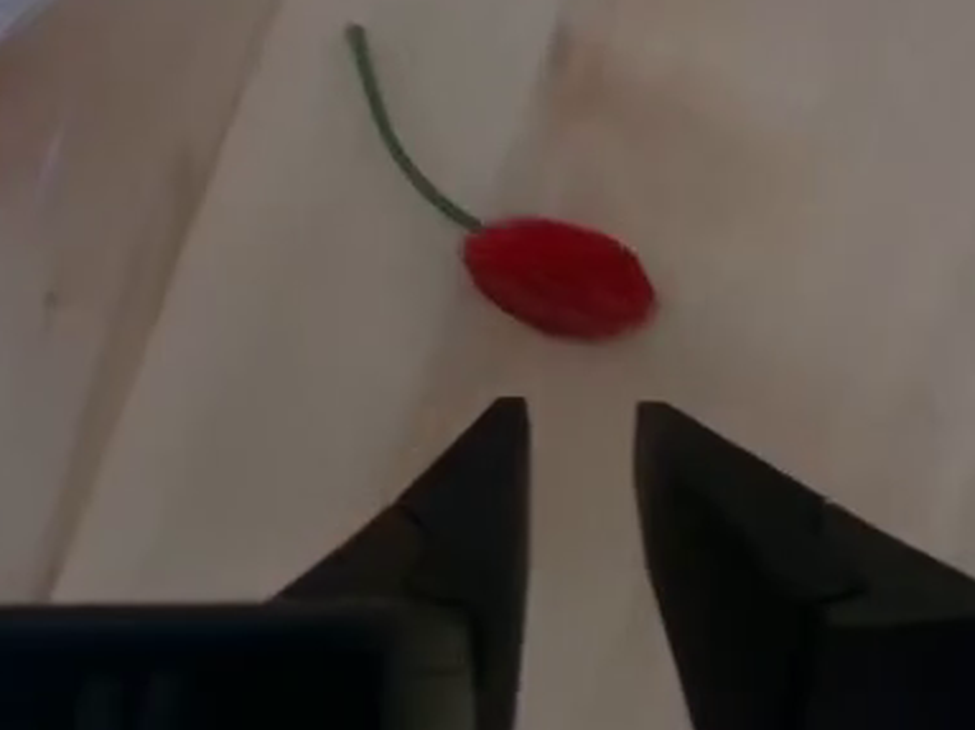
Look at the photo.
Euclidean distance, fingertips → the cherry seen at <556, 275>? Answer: The fingertips are 4.0 cm from the cherry seen at <556, 275>.
